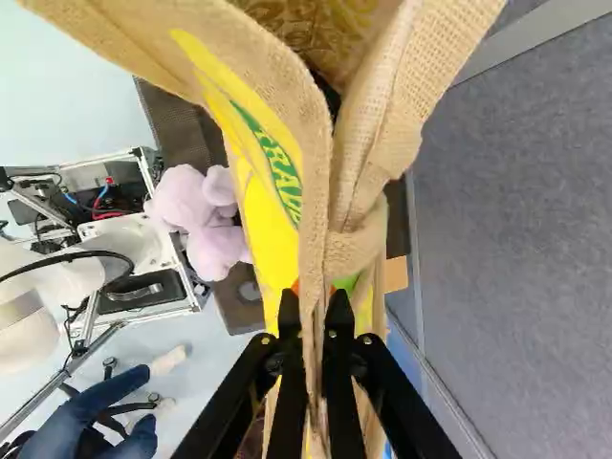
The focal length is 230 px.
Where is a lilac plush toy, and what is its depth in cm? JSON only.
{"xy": [192, 203], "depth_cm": 44.1}
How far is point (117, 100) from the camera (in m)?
1.02
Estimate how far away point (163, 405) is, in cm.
149.3
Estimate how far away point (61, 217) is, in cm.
63.2
